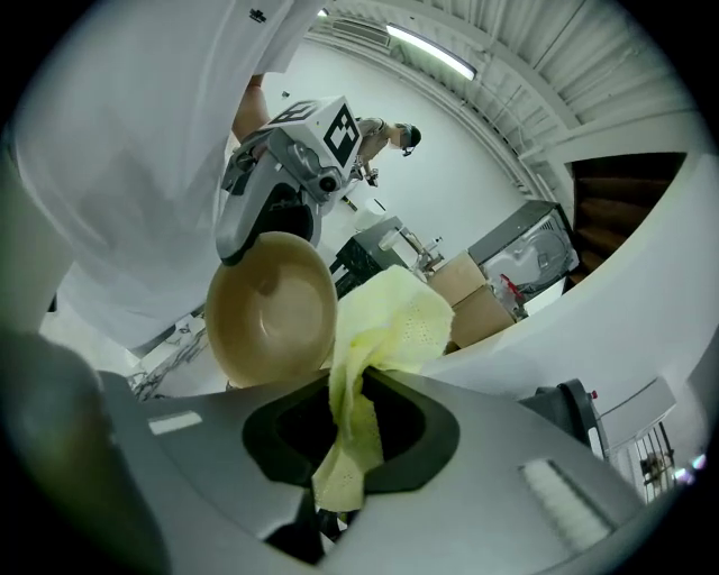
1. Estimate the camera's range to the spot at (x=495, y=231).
1301 mm
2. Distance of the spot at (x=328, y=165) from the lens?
153 mm
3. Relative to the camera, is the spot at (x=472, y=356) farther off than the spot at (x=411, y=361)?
Yes
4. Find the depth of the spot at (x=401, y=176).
2627 mm
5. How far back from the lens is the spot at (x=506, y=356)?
496 mm
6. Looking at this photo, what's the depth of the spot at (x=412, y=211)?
2783 mm
